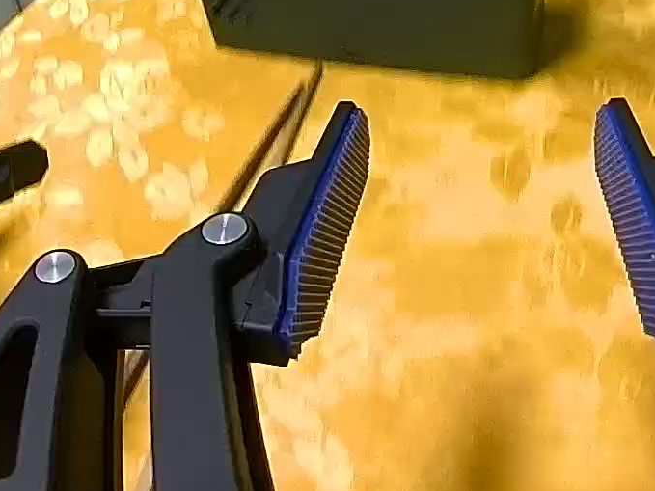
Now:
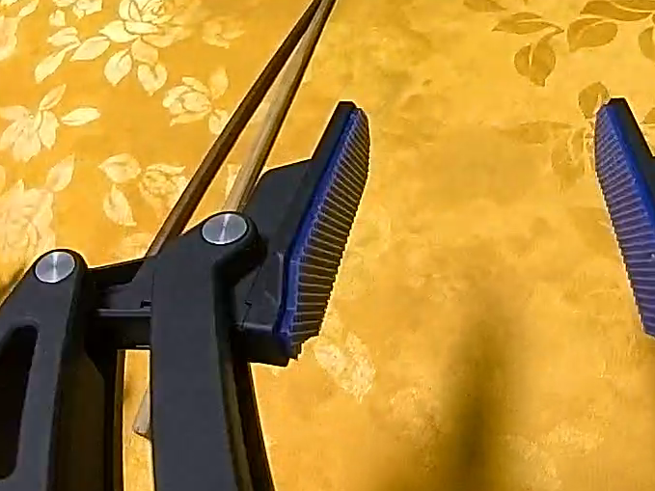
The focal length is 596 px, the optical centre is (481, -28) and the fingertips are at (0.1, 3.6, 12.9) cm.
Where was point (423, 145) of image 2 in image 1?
[400, 257]
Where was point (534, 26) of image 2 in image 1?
[511, 135]
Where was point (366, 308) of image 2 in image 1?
[345, 411]
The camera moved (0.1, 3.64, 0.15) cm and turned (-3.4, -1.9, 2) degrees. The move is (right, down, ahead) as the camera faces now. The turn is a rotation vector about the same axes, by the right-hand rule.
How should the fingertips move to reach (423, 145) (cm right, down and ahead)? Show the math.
Match in image 1: (400, 257)
Lens distortion: too large to triangulate
Estimated depth ≈ 23.5 cm
Right of the camera ≈ -2.4 cm
Down from the camera ≈ 7.0 cm
Offset = (right, down, depth) − fingertips = (-2.4, 7.0, 23.5) − (0.1, 3.6, 12.9) = (-2.5, 3.4, 10.6) cm
Would closing now pinch that exact spot? no
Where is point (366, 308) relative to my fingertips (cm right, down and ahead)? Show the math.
Match in image 1: (345, 411)
Lens distortion: too large to triangulate
Estimated depth ≈ 17.3 cm
Right of the camera ≈ -3.9 cm
Down from the camera ≈ 11.2 cm
Offset = (right, down, depth) − fingertips = (-3.9, 11.2, 17.3) − (0.1, 3.6, 12.9) = (-4.0, 7.6, 4.4) cm
Would closing now pinch that exact spot? no
